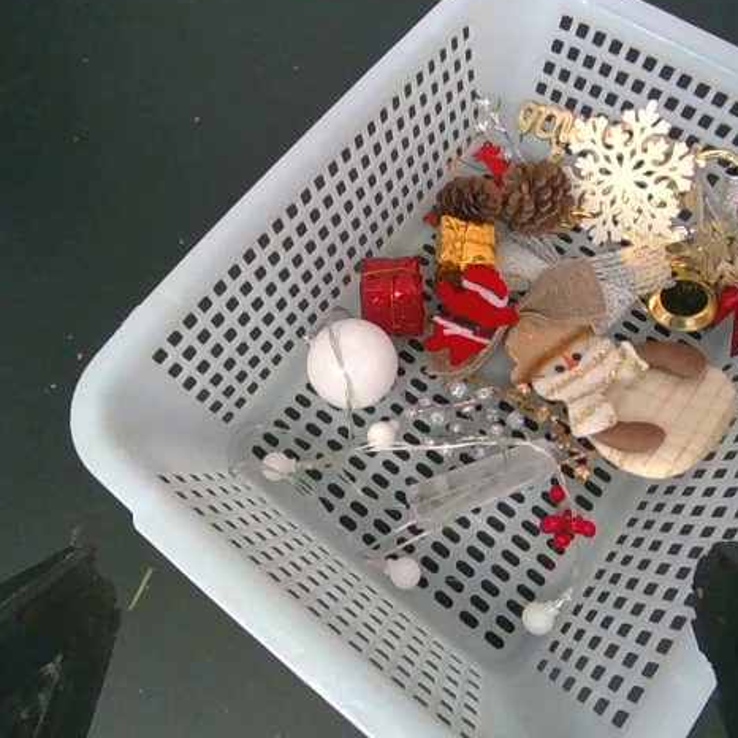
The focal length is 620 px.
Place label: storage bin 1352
Does the red gift box @ <393, 295> measure less than 2cm from side to side? Yes or no? -> No
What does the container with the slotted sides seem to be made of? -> Pale plastic
What's the camera's distance to the pine cone @ <536, 195>? -> ~35.8cm
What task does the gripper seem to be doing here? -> Picking or sorting small items
What's the pine cone @ <536, 195>'s width? -> ~4.3cm
the white ball @ <350, 363>, width -> ~4.8cm
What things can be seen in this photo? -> A basket holds pine cones, a snowflake, small wrapped boxes, a snowman figure, red berries, white balls on a clear wire and other Christmas decorations.
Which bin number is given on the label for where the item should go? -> Bin 1352
